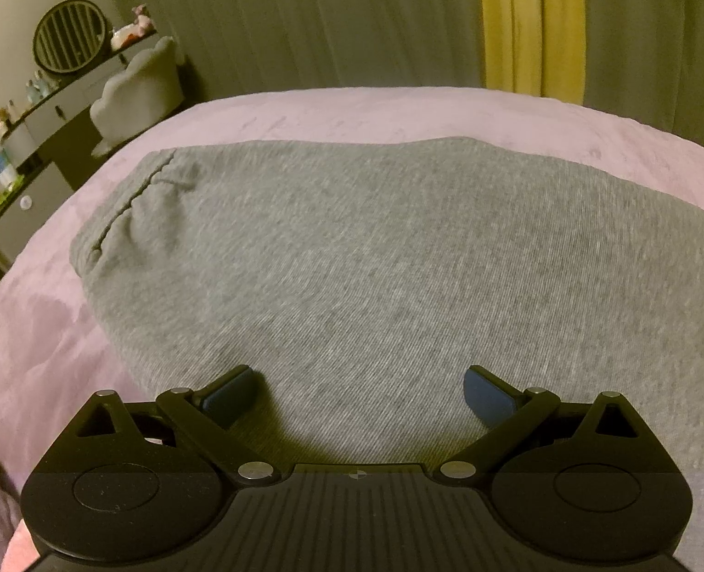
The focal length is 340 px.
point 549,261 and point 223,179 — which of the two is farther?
point 223,179

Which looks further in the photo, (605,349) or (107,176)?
(107,176)

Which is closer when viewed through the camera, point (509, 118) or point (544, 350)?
point (544, 350)

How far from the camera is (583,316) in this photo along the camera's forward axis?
0.13 m

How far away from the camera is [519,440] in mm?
67

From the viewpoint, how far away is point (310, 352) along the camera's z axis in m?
0.15

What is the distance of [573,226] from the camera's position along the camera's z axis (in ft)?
0.52

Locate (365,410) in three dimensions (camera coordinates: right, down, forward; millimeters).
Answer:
(5, 50, 129)

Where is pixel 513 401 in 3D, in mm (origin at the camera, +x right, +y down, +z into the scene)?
(49, 35, 91)

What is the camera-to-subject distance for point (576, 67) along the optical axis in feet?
2.25

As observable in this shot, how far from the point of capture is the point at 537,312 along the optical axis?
0.449ft

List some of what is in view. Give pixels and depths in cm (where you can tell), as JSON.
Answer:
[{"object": "pink bed", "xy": [356, 118], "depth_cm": 36.9}, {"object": "pale chair", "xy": [140, 90], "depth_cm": 101.3}, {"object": "dresser", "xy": [43, 113]}, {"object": "yellow strip", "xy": [530, 35], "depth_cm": 67.1}]

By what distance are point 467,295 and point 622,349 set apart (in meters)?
0.08

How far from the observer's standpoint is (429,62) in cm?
90.2

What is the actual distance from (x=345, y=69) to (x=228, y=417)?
4.109 feet

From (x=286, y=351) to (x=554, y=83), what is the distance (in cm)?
111.1

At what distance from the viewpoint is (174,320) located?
17.4 centimetres

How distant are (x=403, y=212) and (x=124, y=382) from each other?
0.663ft
